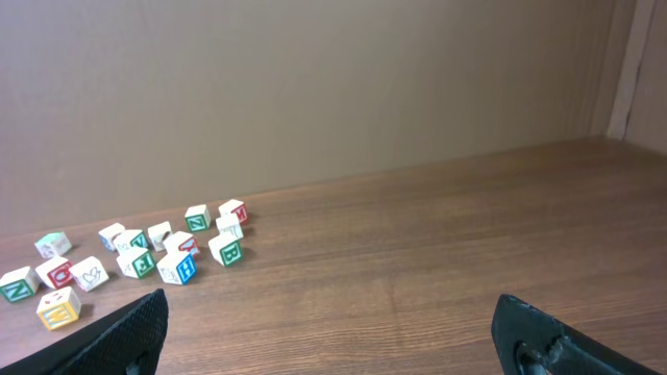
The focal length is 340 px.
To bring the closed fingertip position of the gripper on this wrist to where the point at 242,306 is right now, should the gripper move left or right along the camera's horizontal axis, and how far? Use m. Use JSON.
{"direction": "left", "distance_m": 0.096}

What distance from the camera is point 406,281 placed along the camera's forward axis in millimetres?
367

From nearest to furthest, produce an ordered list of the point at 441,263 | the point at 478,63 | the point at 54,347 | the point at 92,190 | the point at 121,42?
the point at 54,347 < the point at 441,263 < the point at 121,42 < the point at 478,63 < the point at 92,190

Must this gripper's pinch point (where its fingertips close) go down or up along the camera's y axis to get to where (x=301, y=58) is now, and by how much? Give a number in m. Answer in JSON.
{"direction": "up", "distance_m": 0.245}

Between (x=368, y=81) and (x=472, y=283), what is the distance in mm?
370

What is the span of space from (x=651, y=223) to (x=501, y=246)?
0.178 meters

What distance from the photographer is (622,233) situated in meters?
0.384

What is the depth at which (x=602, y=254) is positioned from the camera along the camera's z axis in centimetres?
35.9

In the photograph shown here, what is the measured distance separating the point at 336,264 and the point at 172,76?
0.407 metres

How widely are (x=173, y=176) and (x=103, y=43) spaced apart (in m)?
0.237

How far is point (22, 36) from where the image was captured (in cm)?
51.3

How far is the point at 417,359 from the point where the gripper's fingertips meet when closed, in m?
0.228

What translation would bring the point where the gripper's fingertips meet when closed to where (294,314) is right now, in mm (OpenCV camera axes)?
(-37, 97, 255)

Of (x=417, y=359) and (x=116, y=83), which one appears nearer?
(x=417, y=359)

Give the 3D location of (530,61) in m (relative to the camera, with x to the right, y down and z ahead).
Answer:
(0.349, -0.217, 0.582)

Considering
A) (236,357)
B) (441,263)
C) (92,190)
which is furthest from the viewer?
(92,190)

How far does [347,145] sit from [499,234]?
30.2cm

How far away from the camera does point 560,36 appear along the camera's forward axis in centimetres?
56.9

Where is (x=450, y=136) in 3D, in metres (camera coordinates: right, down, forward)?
(0.224, -0.092, 0.627)

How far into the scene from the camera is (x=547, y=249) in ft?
1.240

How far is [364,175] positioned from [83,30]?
51.0 cm

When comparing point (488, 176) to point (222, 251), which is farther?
point (488, 176)

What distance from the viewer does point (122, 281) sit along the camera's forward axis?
1.470 ft

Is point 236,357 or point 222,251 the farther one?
point 222,251

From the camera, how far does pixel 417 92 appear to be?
0.590 metres

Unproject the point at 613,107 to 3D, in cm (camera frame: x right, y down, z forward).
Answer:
(53.1, -14.8, 62.7)

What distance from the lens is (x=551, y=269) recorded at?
0.351 metres
